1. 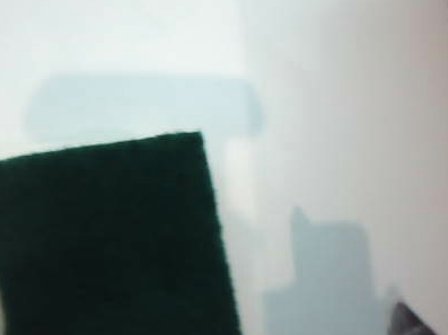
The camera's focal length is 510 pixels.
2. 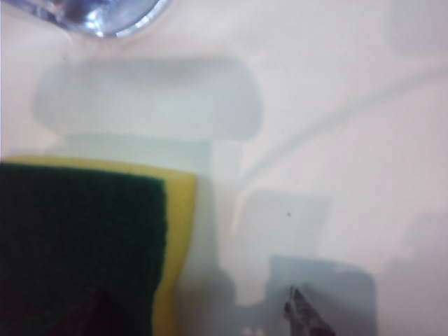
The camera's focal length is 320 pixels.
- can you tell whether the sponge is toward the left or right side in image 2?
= left
